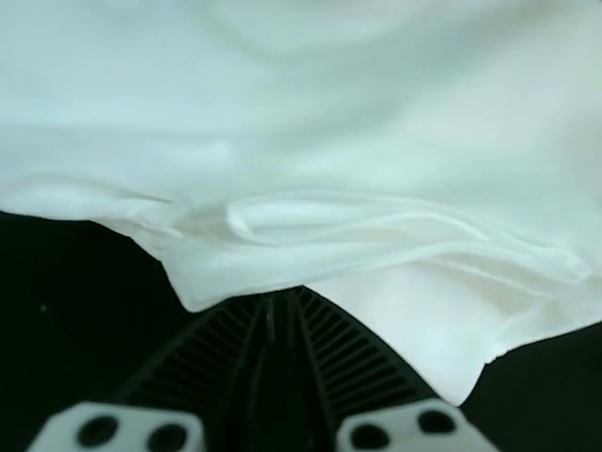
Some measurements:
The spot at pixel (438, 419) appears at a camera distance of 7.8 centimetres.
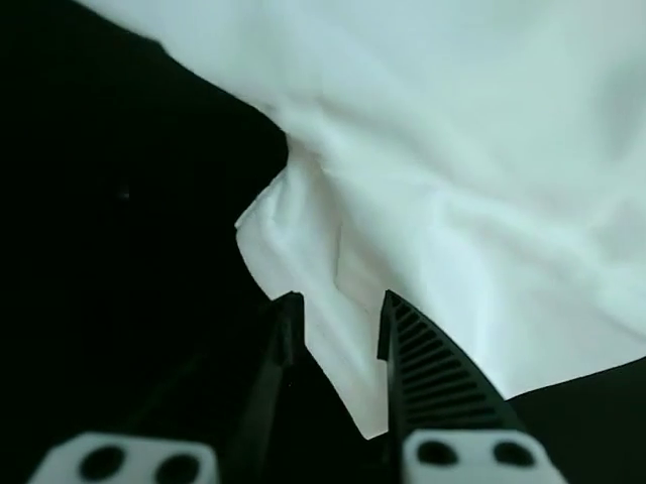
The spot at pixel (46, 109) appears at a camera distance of 14.4 centimetres.
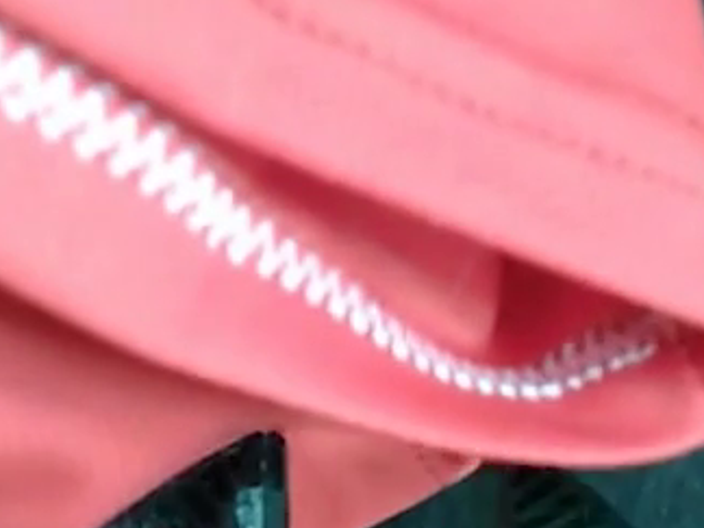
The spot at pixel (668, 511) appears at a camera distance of 14.9 centimetres.
